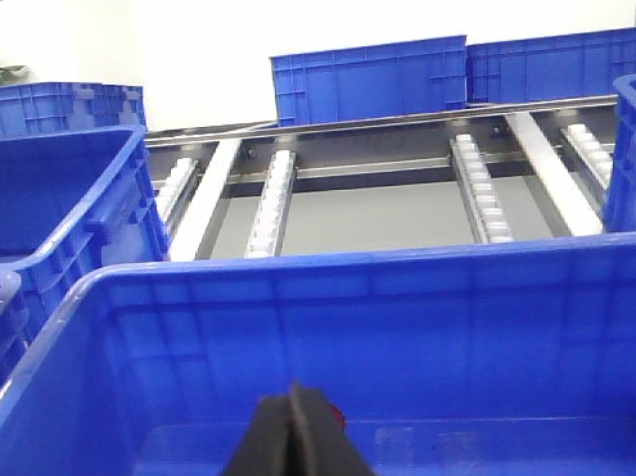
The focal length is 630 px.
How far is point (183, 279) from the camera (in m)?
0.46
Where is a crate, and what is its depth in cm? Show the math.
Pixel: (418, 76)
Endpoints: (276, 93), (464, 71)
Size in the image = √((464 - 276)² + (93 - 71)²) = 189 px
Actual size ≈ 39.0 cm
Distance = focal length · actual size / size in the image = 630 · 39.0 / 189 = 130.0 cm
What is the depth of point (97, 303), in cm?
46.1
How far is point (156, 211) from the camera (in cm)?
76.0
